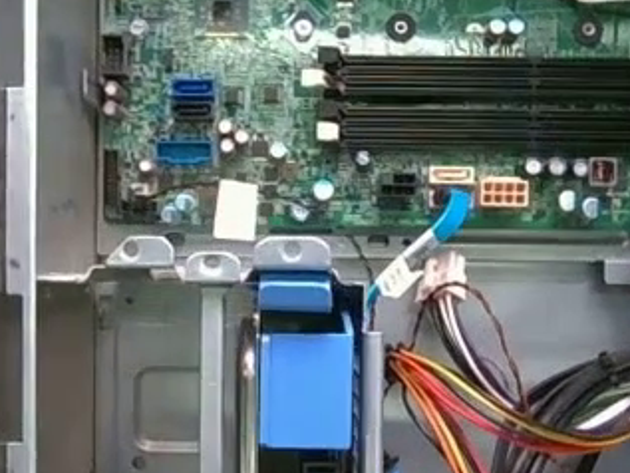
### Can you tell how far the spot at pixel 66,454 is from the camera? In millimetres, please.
Approximately 271 mm.

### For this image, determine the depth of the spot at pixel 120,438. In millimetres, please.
323 mm from the camera.

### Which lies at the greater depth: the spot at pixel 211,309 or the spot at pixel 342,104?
That would be the spot at pixel 342,104.

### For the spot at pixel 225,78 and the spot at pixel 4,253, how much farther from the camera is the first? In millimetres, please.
It's 153 mm deeper.

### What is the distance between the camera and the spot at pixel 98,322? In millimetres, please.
It's about 325 mm away.

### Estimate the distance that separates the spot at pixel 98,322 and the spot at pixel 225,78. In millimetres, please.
That's roughly 113 mm.

